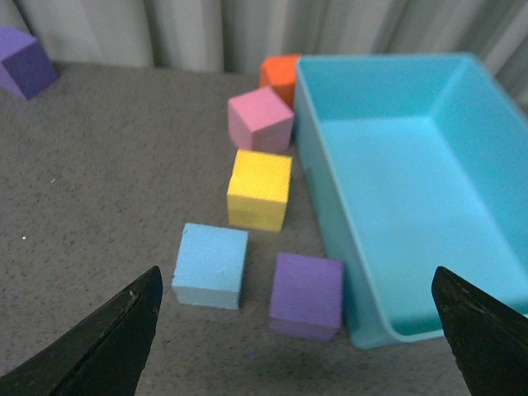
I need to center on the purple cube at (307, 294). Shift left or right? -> right
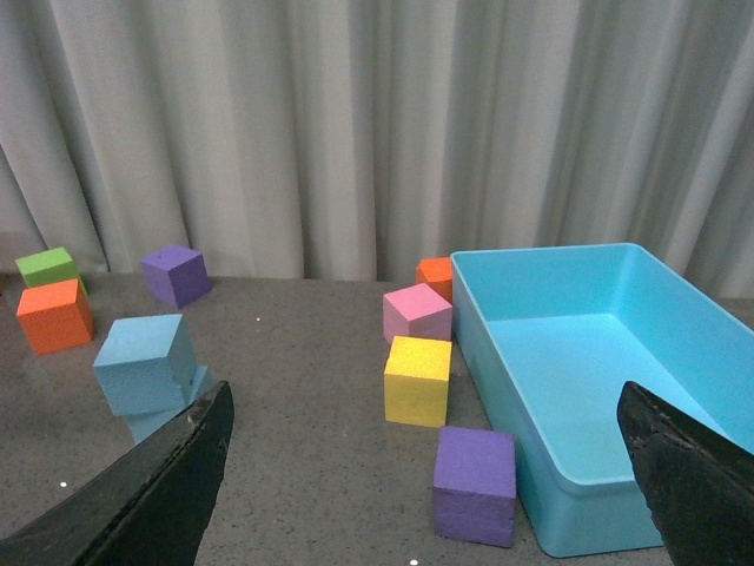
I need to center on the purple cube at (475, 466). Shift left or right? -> right
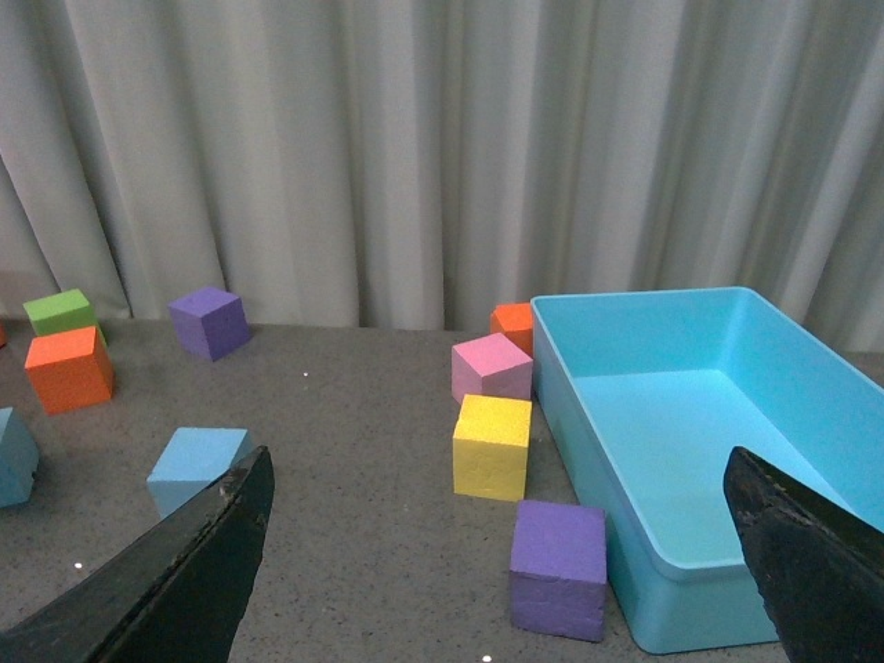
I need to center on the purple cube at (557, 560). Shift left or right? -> right
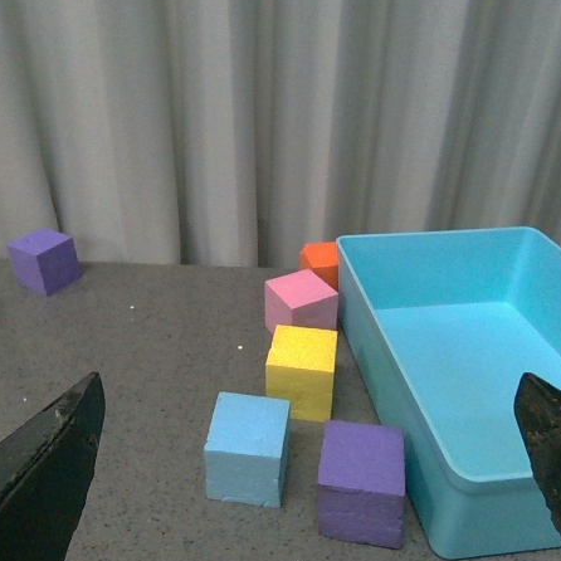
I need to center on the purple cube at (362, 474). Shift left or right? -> right
